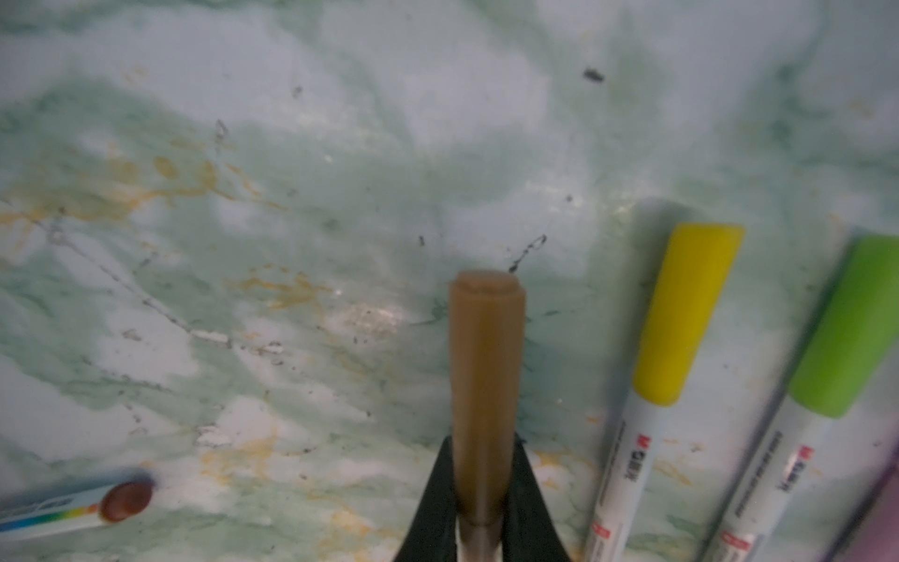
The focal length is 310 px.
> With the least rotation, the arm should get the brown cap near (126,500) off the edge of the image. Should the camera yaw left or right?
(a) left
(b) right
b
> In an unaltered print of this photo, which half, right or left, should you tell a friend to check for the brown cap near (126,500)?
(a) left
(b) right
a
